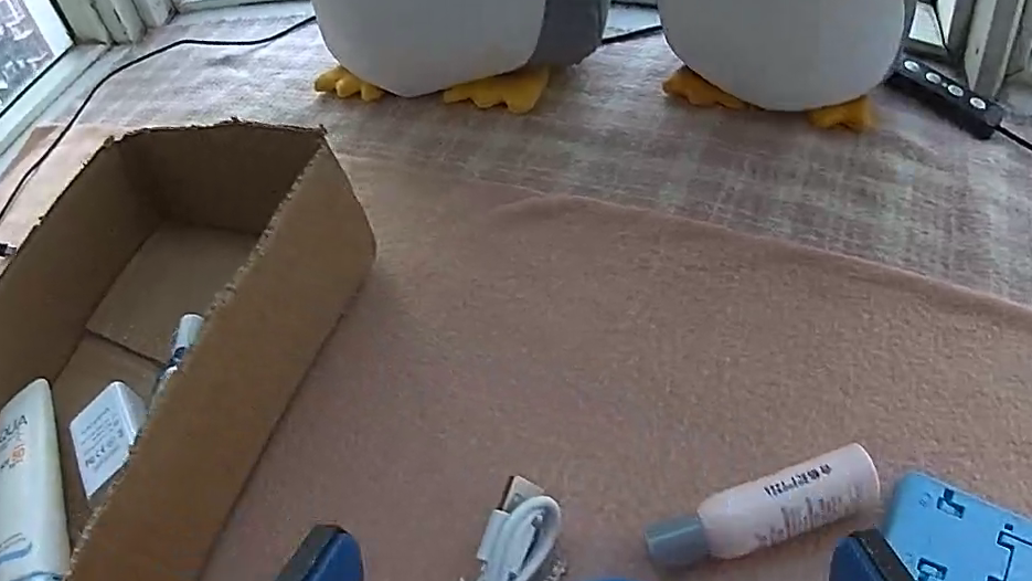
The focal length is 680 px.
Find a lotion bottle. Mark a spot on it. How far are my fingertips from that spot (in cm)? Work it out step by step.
Where the fingertips would meet: at (600, 539), depth ≈ 12.9 cm
Lotion bottle: at (746, 518), depth ≈ 18.8 cm
Ahead = object depth - fingertip depth = 18.8 - 12.9 = 5.9 cm
Right of the fingertips ≈ 4.2 cm
Down from the fingertips ≈ 1.1 cm
Straight-line distance = √(ahead² + right² + down²) = √(5.9² + 4.2² + 1.1²) = 7.3 cm
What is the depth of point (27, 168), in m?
0.413
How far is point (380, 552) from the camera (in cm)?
21.1
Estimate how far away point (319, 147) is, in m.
0.237
